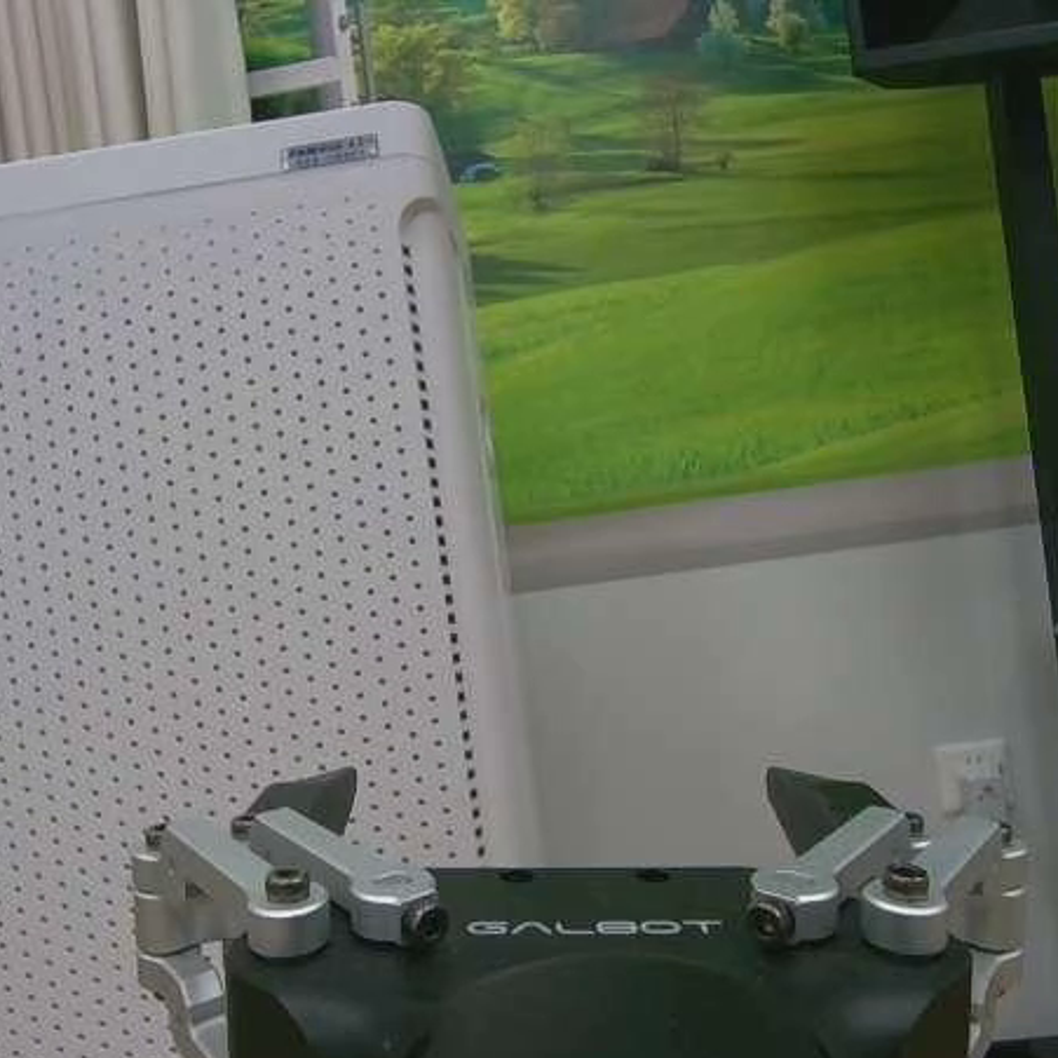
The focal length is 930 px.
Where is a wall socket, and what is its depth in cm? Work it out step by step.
Position in the image: (970, 768)
Edges: (938, 788), (1006, 780)
Span in the image = √((1006 − 938)² + (788 − 780)²) = 68 px
Actual span ≈ 7.9 cm
Depth = focal length × actual span / span in the image = 930 × 7.9 / 68 = 108.0 cm
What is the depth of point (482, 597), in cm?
66.4
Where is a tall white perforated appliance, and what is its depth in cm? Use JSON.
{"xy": [130, 514], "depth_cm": 66.2}
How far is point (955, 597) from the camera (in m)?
1.130
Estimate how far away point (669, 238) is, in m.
1.147
